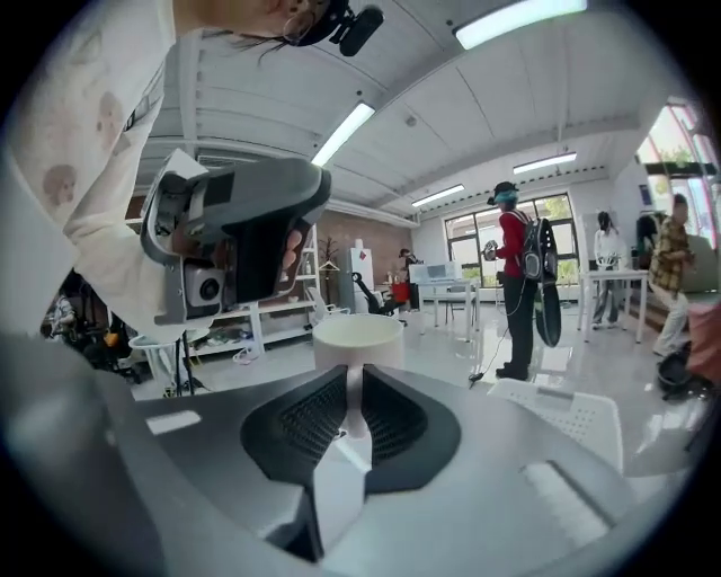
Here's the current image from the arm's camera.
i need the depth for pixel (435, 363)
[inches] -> 67.4 inches.
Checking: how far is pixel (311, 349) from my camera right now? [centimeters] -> 228.5 centimeters.
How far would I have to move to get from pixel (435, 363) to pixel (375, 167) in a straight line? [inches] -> 123.8 inches.
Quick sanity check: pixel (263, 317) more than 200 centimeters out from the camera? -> Yes.
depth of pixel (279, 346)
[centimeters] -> 237.8 centimeters.
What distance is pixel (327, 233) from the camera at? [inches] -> 141.5 inches.
